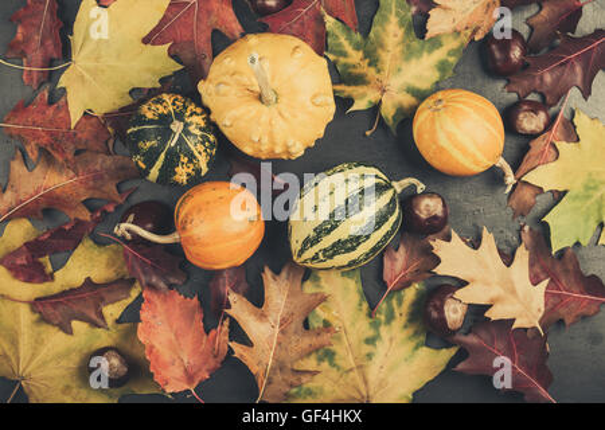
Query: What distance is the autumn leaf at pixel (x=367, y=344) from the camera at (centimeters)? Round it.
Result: 46
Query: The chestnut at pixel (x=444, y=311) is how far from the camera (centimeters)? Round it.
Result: 45
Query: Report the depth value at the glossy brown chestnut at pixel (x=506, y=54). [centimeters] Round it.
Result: 47
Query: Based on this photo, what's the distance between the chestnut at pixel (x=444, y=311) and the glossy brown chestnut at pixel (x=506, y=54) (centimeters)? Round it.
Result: 18
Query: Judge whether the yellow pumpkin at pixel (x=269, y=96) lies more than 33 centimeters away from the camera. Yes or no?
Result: yes
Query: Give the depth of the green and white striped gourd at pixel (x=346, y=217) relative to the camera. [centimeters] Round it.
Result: 43
